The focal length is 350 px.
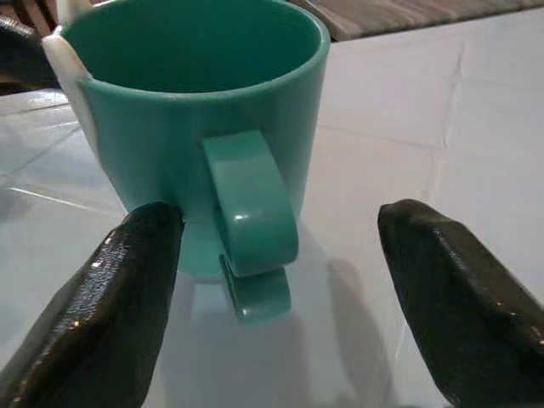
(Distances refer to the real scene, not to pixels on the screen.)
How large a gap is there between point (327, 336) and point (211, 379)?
4.8cm

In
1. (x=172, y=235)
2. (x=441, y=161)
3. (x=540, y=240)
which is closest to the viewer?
(x=172, y=235)

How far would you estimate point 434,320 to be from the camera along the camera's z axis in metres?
0.071

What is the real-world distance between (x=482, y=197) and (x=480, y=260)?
5.78 inches

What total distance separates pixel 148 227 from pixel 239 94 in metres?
0.036

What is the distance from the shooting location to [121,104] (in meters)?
0.077

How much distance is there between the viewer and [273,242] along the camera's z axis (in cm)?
7.0

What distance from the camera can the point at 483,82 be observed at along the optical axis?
27.6cm

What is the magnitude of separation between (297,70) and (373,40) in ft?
0.952

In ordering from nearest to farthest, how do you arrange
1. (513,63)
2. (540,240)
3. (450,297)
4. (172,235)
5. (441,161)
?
(450,297)
(172,235)
(540,240)
(441,161)
(513,63)

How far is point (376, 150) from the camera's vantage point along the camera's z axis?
21.6 centimetres

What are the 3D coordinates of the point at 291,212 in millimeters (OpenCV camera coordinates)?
(4, 3, 70)

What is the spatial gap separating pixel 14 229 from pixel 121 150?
129 millimetres

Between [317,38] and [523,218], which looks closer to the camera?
[317,38]

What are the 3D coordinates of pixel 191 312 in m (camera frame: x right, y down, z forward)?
(-0.034, 0.047, 0.144)

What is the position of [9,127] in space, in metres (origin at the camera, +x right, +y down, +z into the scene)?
(-0.177, -0.049, 0.231)

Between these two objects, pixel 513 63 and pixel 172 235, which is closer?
pixel 172 235

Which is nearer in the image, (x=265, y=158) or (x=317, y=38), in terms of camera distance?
(x=265, y=158)

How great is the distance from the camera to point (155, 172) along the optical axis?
0.090 metres

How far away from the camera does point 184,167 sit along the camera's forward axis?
8.7 cm

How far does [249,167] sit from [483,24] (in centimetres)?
40.2

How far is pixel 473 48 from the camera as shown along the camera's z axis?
31.8cm

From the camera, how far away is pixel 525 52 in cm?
31.3
